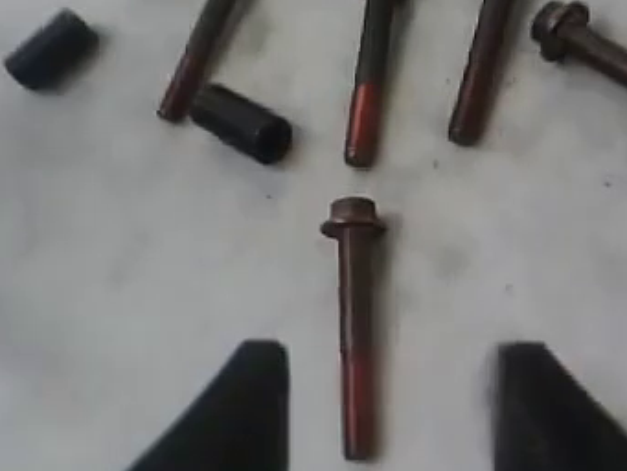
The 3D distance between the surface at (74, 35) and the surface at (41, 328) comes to 11.7 cm.
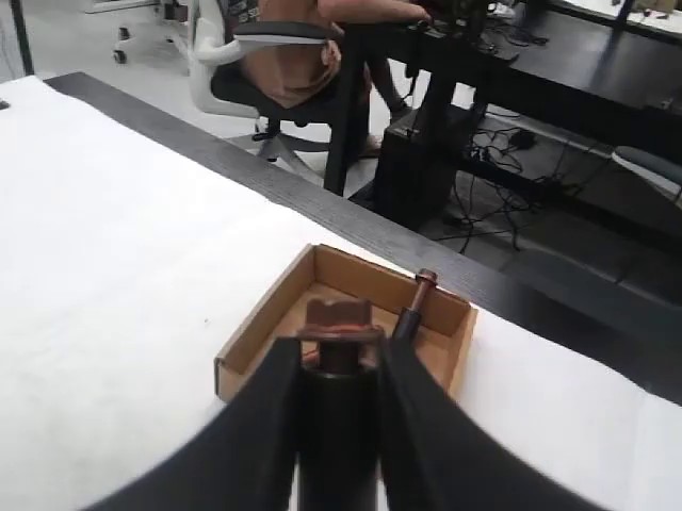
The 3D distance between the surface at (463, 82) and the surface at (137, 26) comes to 259.8 cm.
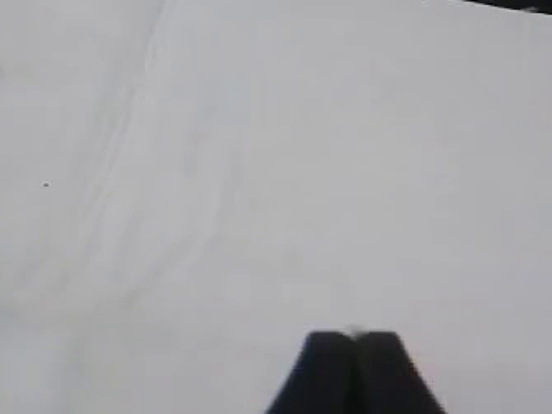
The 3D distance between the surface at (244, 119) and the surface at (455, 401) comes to 17.2 cm.
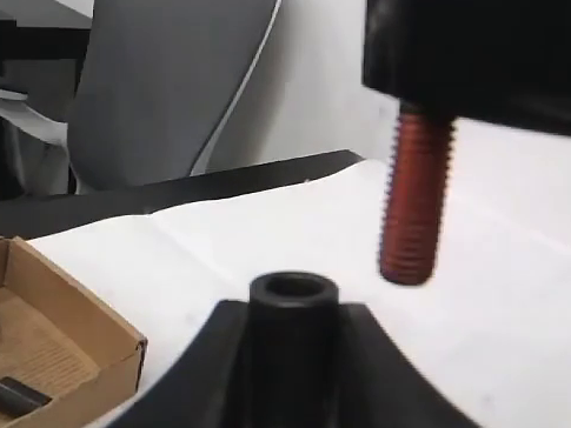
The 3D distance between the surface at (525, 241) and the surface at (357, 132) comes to 30.2 cm.
